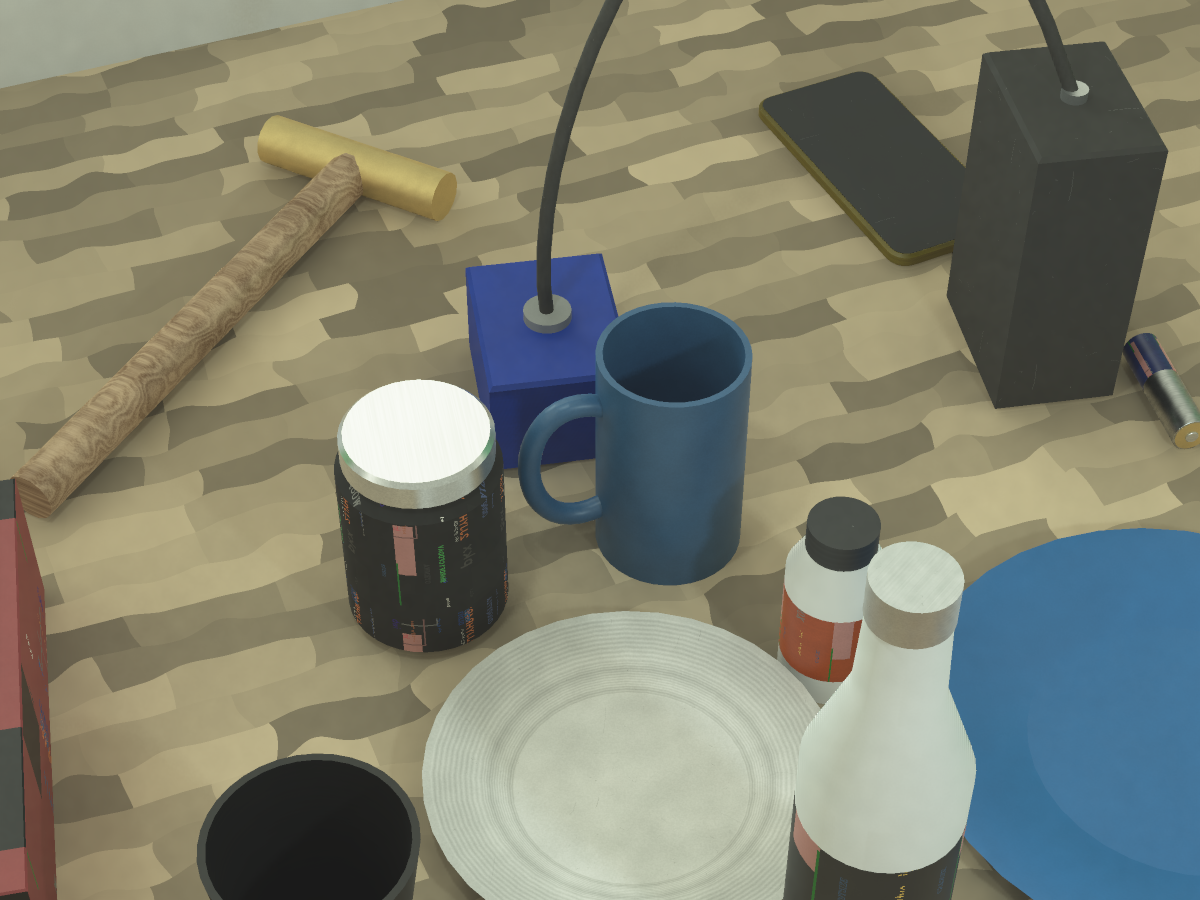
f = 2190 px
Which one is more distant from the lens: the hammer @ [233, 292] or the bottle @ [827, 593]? The hammer.
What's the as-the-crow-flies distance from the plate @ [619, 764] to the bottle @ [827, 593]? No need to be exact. Approx. 11 cm.
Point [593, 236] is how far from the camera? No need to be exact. Approx. 116 cm.
